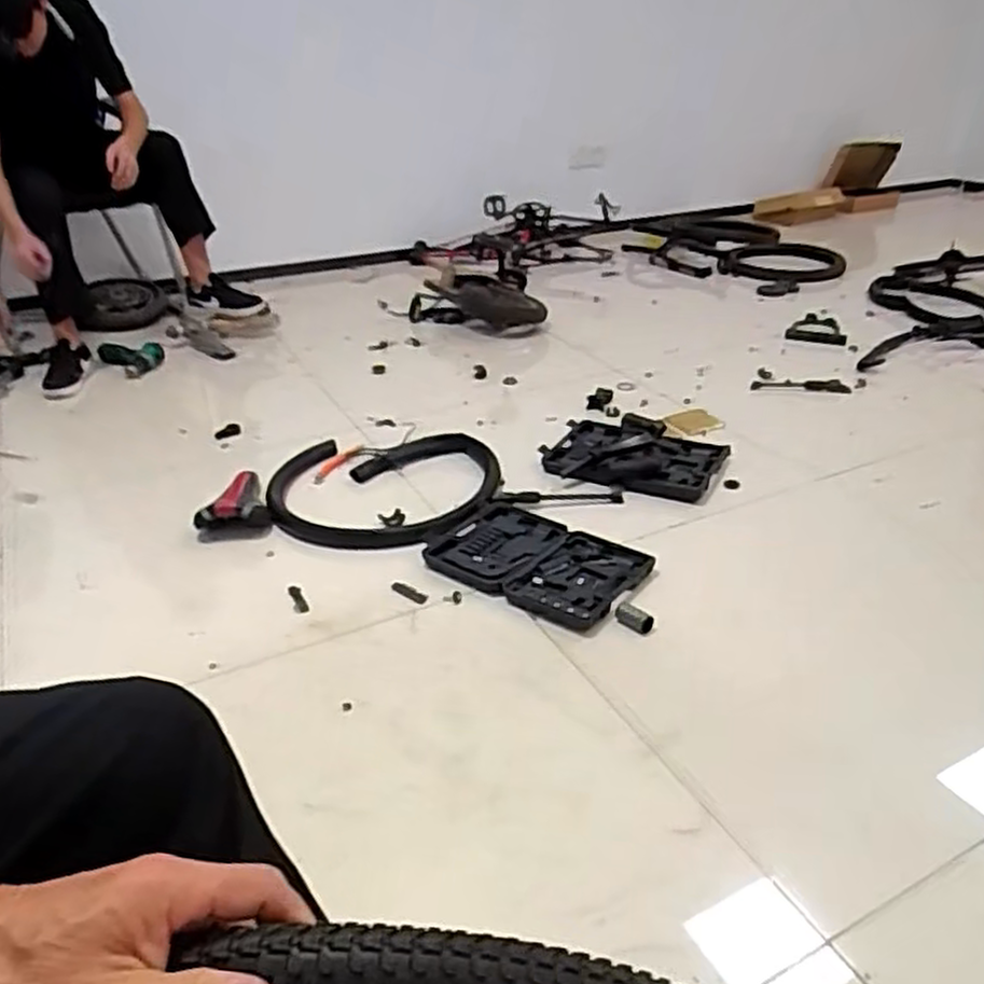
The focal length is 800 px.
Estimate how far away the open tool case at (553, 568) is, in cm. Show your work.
Edge pixels: (422, 552), (655, 561)
Physical size ≈ 42.7 cm
Size in the image = sqrt((655 - 422)^2 + (561 - 552)^2) = 233 px
Depth = focal length * physical size / size in the image = 800 * 42.7 / 233 = 146.6 cm
